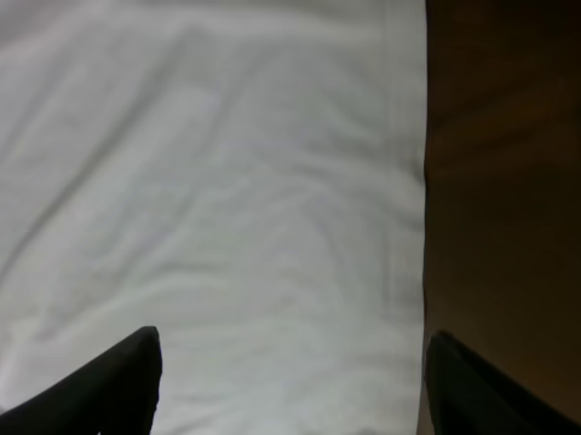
(1) In your own frame, how far and which ways do you need to move to touch the white garment at column 167, row 145? Round it.
Solution: left: 3 inches, up: 0 inches, forward: 7 inches
